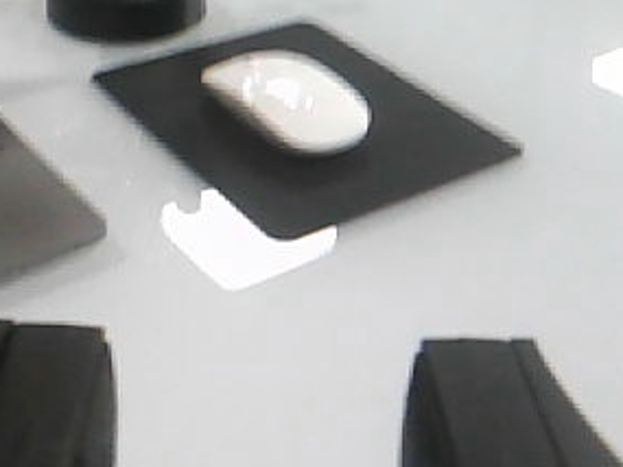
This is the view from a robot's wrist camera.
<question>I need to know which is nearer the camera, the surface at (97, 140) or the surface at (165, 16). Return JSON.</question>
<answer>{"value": "surface at (97, 140)"}</answer>
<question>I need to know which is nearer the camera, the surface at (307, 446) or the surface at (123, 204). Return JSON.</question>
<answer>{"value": "surface at (307, 446)"}</answer>
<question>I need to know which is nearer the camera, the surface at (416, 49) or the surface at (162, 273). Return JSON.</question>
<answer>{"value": "surface at (162, 273)"}</answer>
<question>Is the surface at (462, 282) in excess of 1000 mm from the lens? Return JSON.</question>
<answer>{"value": false}</answer>
